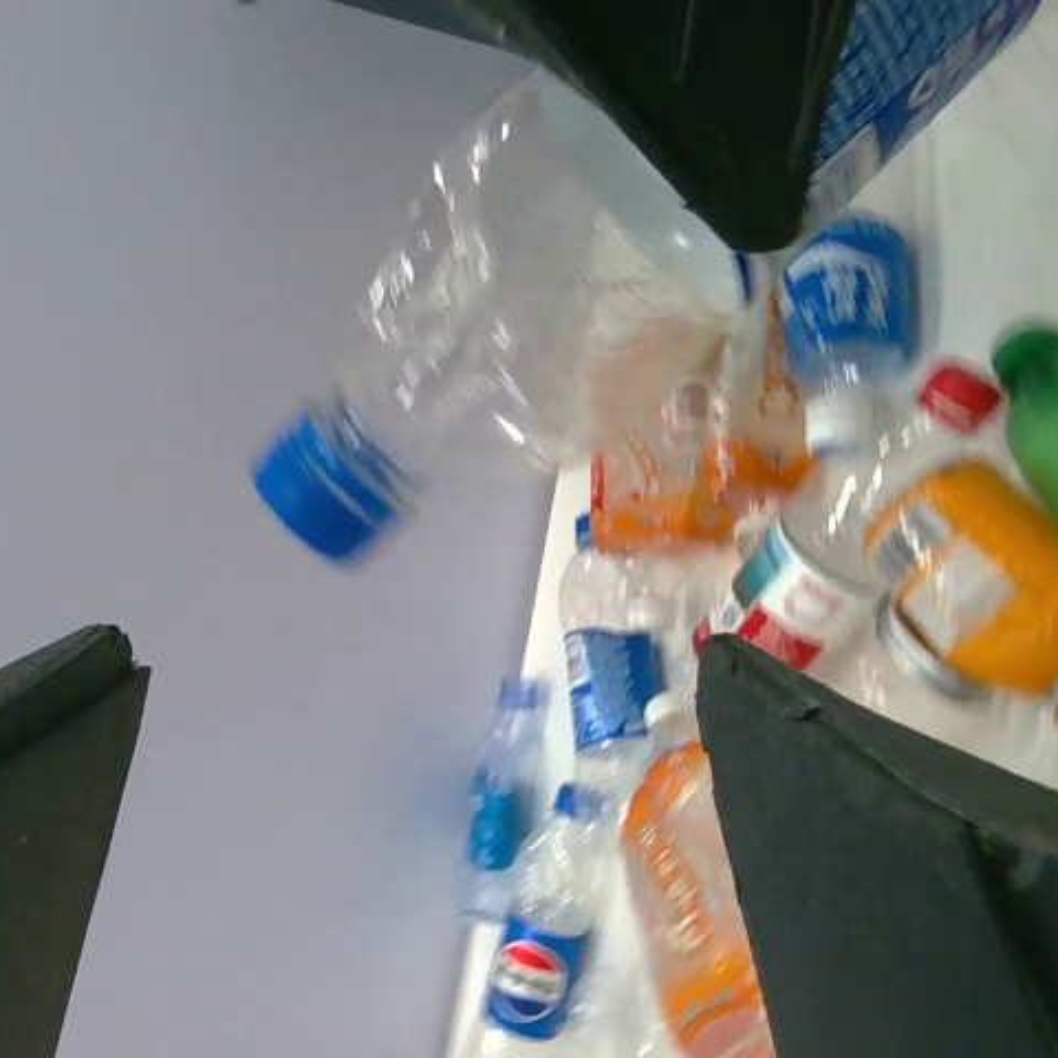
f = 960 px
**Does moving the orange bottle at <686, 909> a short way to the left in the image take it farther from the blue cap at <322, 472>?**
No

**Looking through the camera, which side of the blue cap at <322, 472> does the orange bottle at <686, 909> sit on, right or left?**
Right

